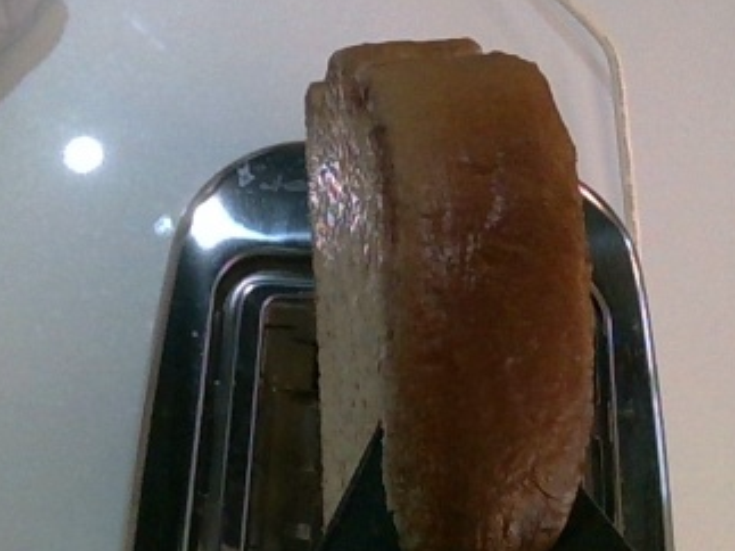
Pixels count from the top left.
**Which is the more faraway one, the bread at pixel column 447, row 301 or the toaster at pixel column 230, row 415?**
the toaster

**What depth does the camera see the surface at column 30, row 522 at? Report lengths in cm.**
43.1 cm

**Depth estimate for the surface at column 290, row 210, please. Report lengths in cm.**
28.5 cm

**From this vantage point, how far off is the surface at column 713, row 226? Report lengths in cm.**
51.4 cm

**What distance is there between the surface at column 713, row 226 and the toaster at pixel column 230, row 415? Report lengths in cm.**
35.0 cm

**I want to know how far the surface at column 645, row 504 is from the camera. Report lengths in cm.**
26.6 cm

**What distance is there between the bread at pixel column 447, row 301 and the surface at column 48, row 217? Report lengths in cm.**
44.4 cm

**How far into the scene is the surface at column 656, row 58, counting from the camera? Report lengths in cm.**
54.4 cm

